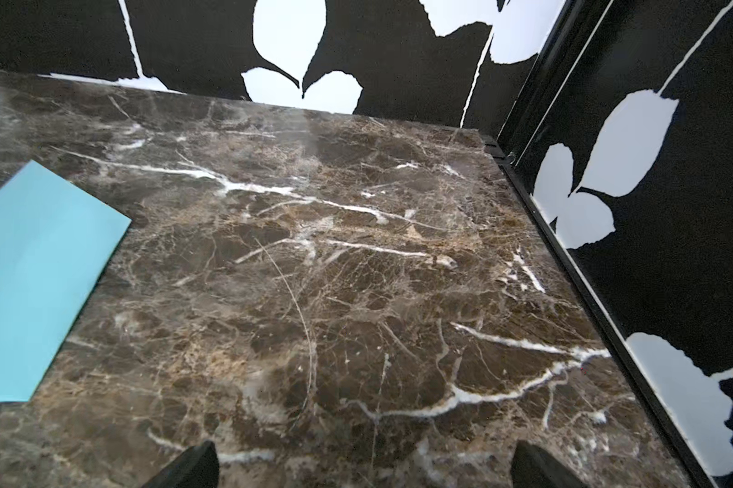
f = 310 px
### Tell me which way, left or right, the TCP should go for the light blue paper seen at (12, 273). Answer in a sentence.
With the gripper as reference, the light blue paper seen at (12, 273) sits to the left.

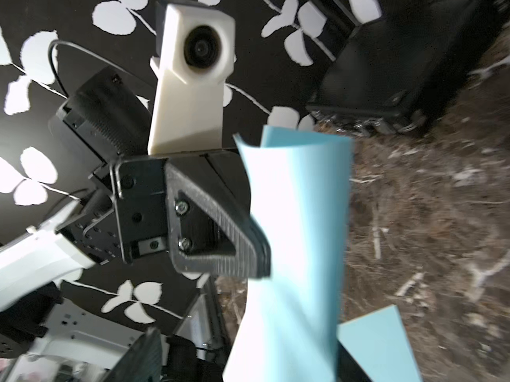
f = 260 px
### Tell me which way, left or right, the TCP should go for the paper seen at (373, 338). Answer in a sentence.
With the gripper as reference, the paper seen at (373, 338) sits to the right.

